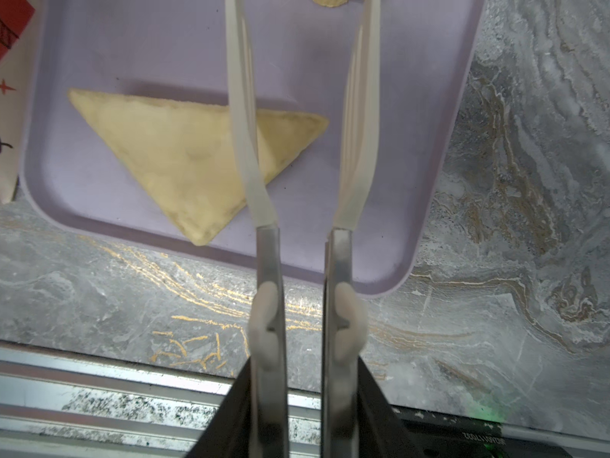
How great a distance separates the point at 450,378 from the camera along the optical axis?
0.759ft

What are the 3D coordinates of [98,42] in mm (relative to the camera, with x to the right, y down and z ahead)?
(-134, -113, 165)

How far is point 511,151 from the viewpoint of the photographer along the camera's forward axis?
0.212 metres

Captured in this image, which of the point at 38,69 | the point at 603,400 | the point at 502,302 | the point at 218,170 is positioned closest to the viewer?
the point at 218,170

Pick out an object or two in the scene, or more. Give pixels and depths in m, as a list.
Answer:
- pale wedge [190,158]: 0.134 m
- lilac tray [151,48]: 0.169 m

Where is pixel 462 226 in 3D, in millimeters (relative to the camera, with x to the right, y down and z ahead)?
(133, -2, 215)

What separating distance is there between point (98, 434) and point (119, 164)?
190 mm

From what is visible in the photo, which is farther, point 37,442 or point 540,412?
point 540,412

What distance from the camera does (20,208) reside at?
17.5cm

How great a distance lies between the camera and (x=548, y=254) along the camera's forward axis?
0.228 metres

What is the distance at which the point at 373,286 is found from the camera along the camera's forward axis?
0.668 ft

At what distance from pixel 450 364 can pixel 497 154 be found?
17.4 cm

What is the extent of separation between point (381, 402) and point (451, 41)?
0.769 feet

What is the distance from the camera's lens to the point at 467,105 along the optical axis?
20.3 cm

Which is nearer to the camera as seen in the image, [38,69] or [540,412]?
[38,69]

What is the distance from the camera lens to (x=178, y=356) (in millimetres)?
199

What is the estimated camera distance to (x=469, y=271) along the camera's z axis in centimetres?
22.0

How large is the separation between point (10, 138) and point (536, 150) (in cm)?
38.4
